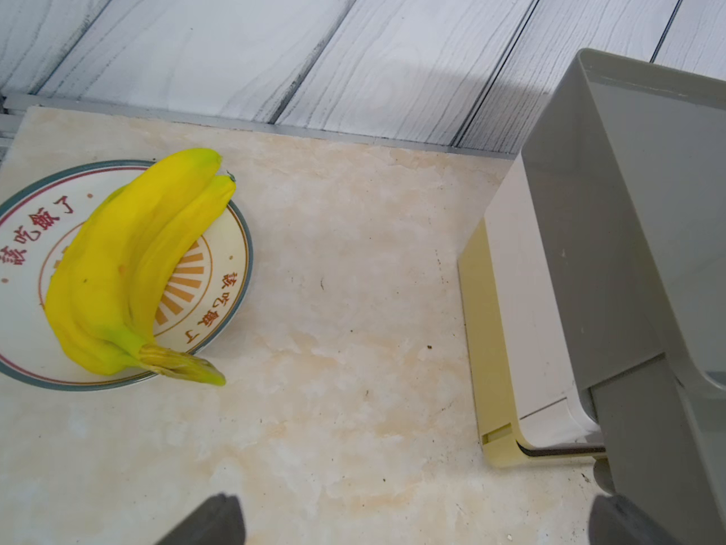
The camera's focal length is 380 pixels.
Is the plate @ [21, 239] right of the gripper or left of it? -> left
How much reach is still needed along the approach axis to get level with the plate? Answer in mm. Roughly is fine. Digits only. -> 224
